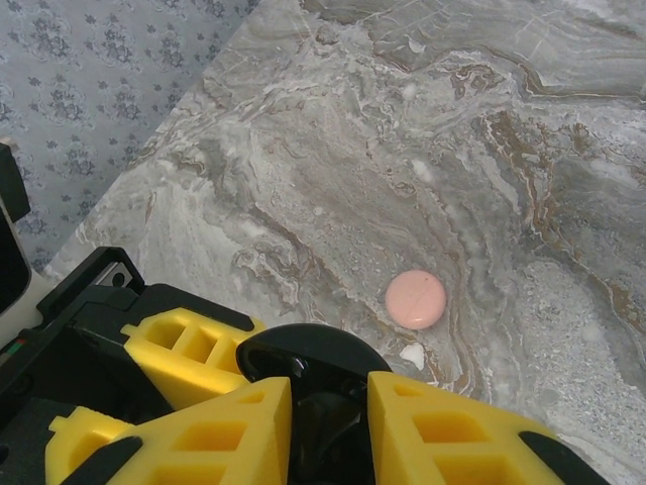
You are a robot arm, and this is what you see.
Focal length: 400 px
Input: Which object has the greater depth, the surface at column 511, row 56 or the smooth pink disc at column 415, row 299?
[a] the surface at column 511, row 56
[b] the smooth pink disc at column 415, row 299
Output: [a] the surface at column 511, row 56
Input: Estimate the camera's range to the veined marble table at column 525, row 141.
[a] 650 mm
[b] 361 mm
[c] 2111 mm
[d] 1172 mm
Output: [b] 361 mm
Input: which one is more distant the surface at column 491, row 219 or the surface at column 312, row 252
[a] the surface at column 491, row 219
[b] the surface at column 312, row 252
Output: [b] the surface at column 312, row 252
Input: What's the spatial distance between the veined marble table at column 525, row 141 and the smooth pink disc at column 415, row 299?
[a] 1643 mm
[b] 791 mm
[c] 381 mm
[d] 183 mm
Output: [d] 183 mm
Input: Distance of the surface at column 547, row 378 from the lens?
[a] 793 mm
[b] 277 mm
[c] 469 mm
Output: [b] 277 mm
Input: Work out whether the surface at column 50, row 264 or the surface at column 567, row 88 is the more distant one.
[a] the surface at column 50, row 264
[b] the surface at column 567, row 88
Output: [a] the surface at column 50, row 264
